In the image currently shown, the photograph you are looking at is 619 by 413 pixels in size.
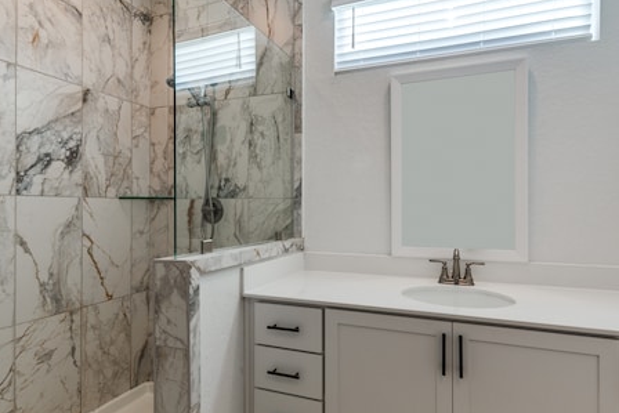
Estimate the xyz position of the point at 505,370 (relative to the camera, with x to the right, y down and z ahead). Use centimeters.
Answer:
(62, 52, 115)

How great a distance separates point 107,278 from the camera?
7.26ft

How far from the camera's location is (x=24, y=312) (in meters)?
1.80

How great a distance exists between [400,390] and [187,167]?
1127 millimetres

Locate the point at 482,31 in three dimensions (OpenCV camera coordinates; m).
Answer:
(0.81, -0.81, 1.73)

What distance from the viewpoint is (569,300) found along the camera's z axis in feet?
4.49

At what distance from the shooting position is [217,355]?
140cm

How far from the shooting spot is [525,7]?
1.66 m

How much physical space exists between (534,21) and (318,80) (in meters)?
1.06

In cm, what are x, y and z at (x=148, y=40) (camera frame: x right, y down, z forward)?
(-105, -109, 258)

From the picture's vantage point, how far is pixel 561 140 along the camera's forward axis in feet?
5.21

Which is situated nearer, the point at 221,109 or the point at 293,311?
the point at 293,311

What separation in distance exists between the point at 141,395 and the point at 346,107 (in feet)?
6.99

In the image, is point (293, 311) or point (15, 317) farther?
point (15, 317)

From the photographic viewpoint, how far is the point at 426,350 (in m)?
1.25

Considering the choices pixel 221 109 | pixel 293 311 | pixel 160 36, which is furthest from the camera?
pixel 160 36

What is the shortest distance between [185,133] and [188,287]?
23.7 inches

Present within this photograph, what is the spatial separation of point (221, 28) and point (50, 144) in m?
1.03

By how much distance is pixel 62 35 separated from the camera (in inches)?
79.0

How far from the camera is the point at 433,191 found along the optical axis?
71.3 inches

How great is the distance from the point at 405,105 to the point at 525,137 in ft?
1.86

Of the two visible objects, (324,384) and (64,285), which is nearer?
(324,384)

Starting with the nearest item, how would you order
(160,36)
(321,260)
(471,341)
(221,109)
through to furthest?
(471,341)
(221,109)
(321,260)
(160,36)
